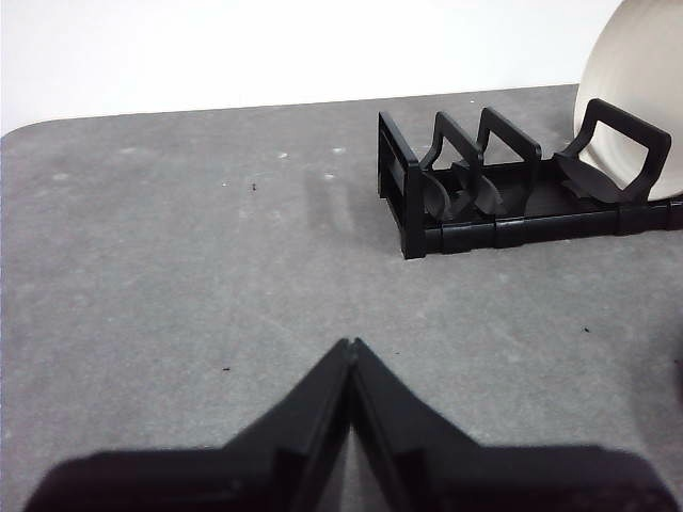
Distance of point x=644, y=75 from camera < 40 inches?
yep
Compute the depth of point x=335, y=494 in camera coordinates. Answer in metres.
0.10 metres
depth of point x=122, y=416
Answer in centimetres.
27 centimetres
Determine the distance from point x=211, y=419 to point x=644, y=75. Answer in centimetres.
46 centimetres
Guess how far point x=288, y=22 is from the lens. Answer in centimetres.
68 centimetres
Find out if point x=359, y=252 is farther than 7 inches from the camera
yep
